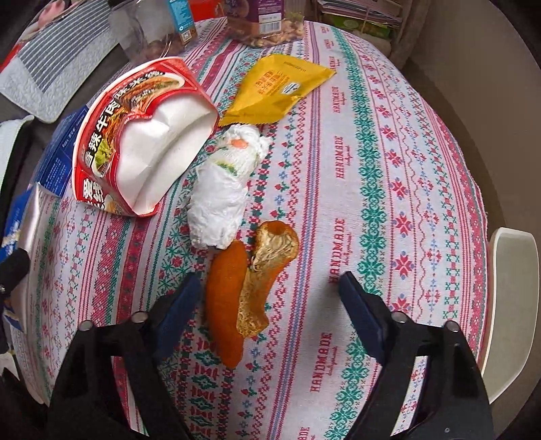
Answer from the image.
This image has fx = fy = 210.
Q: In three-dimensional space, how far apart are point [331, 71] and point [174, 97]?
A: 6.6 in
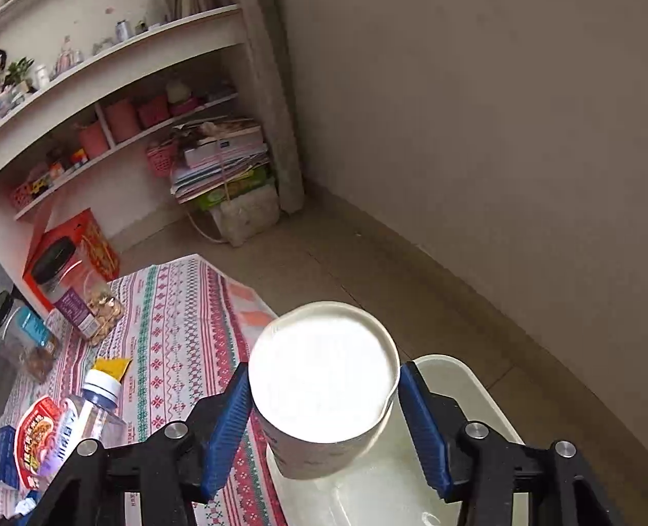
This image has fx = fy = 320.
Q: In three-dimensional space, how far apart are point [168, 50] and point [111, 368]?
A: 30.8 in
